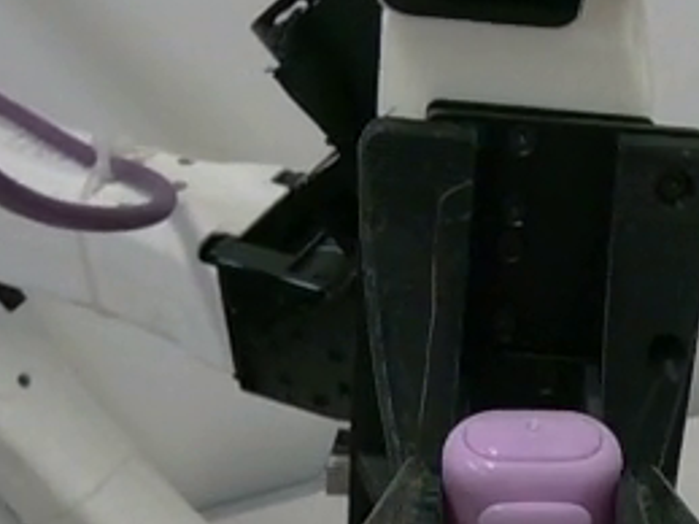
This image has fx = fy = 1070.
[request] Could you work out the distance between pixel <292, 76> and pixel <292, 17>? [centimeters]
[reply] 1.6 centimeters
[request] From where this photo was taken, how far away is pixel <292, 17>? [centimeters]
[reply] 28.9 centimeters
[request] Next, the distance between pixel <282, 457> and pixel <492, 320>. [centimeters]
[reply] 74.6 centimeters
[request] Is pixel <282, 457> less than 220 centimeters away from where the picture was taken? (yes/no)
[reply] Yes
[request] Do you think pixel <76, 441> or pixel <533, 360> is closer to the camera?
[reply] Pixel <533, 360>
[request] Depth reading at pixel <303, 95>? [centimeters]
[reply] 30.1 centimeters
